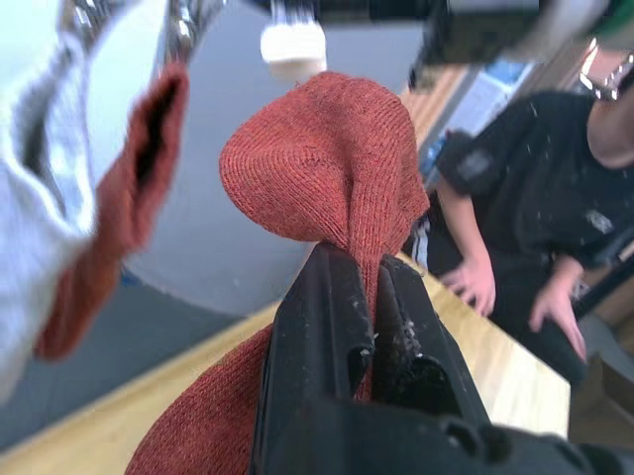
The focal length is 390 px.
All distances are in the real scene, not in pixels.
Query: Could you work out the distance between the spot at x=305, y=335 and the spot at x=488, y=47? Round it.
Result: approximately 0.14m
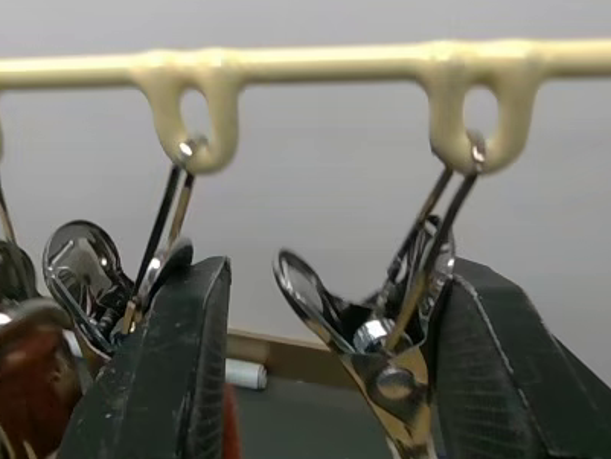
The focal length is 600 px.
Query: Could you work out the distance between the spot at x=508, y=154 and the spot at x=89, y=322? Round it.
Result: approximately 0.08m
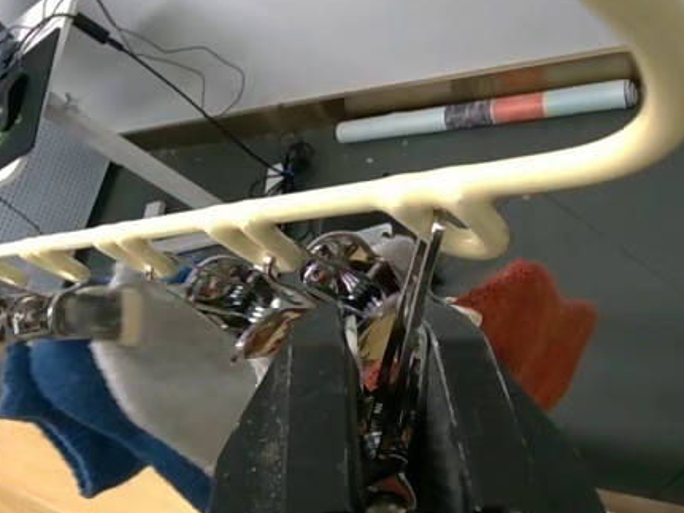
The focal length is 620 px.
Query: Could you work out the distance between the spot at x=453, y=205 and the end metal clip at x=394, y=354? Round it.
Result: approximately 0.02m
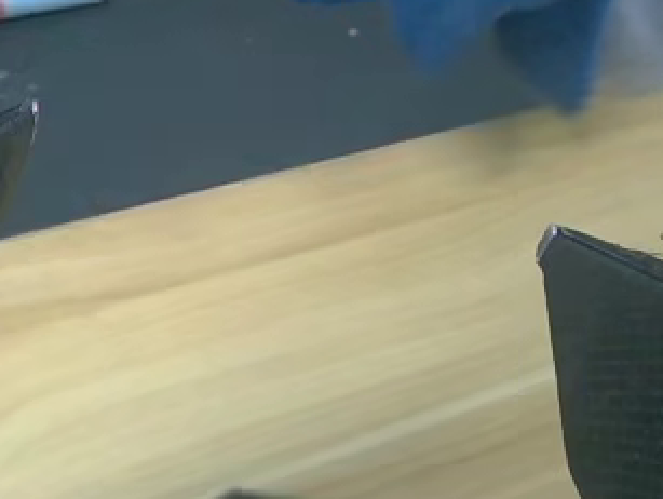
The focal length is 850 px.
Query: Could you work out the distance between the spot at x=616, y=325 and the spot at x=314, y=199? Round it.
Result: approximately 0.22m
